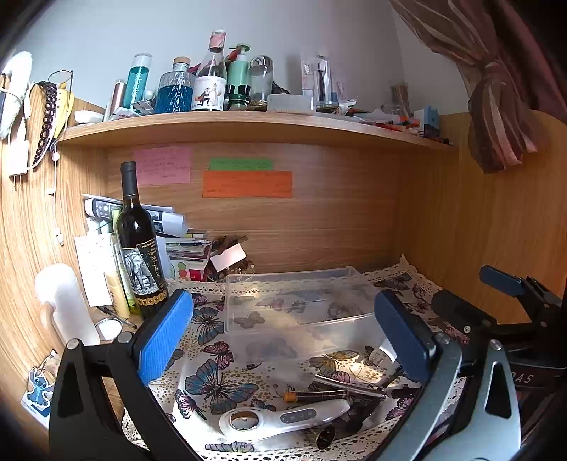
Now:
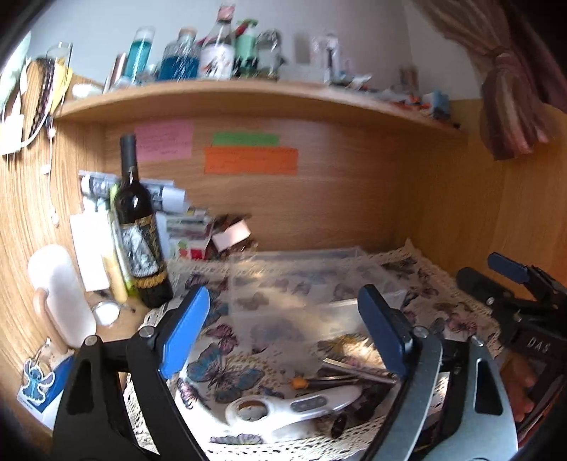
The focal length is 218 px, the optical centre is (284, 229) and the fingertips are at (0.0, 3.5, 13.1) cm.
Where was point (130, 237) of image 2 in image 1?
[132, 259]
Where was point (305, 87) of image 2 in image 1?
[294, 115]
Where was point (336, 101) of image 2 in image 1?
[325, 127]
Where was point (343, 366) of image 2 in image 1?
[334, 381]
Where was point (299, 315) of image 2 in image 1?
[293, 333]
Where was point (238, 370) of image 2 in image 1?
[234, 384]
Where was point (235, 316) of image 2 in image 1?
[232, 333]
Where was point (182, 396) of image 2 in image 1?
[179, 407]
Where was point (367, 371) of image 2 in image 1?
[357, 385]
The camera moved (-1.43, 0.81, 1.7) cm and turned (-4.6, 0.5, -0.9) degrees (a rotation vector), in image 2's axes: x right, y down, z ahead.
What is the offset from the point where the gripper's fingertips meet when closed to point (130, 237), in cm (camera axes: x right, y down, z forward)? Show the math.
In image 1: (132, 259)
Lens distortion: too large to triangulate
Estimated depth ≈ 26.6 cm
Right of the camera ≈ -22.9 cm
Down from the camera ≈ 1.2 cm
Offset = (right, down, depth) - fingertips = (-22.9, 1.2, 26.6) - (0.0, 3.5, 13.1) = (-22.9, -2.3, 13.5) cm
Between the fingers? no
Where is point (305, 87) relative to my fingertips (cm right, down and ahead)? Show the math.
In image 1: (294, 115)
Lens distortion: too large to triangulate
Estimated depth ≈ 23.0 cm
Right of the camera ≈ 2.7 cm
Down from the camera ≈ -17.8 cm
Offset = (right, down, depth) - fingertips = (2.7, -17.8, 23.0) - (0.0, 3.5, 13.1) = (2.7, -21.3, 9.9) cm
Between the fingers? no
